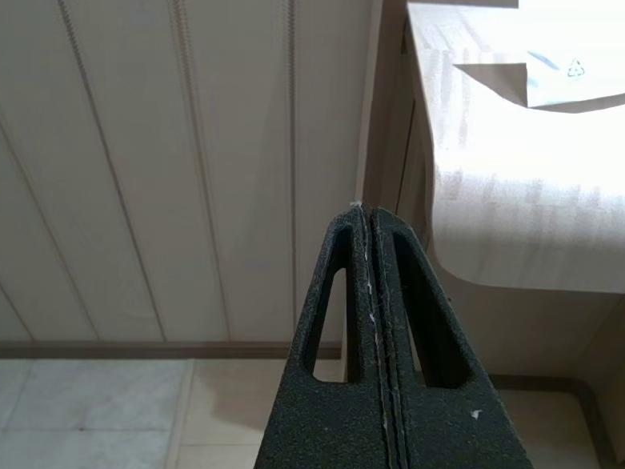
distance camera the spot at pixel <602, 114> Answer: roughly 10.4 inches
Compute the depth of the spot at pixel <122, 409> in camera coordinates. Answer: roughly 42.4 inches
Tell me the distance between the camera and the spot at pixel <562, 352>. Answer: roughly 40.2 inches
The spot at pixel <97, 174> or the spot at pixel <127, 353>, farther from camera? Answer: the spot at pixel <127, 353>
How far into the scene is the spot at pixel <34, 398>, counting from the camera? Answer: roughly 43.3 inches
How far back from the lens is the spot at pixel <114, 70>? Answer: roughly 24.9 inches
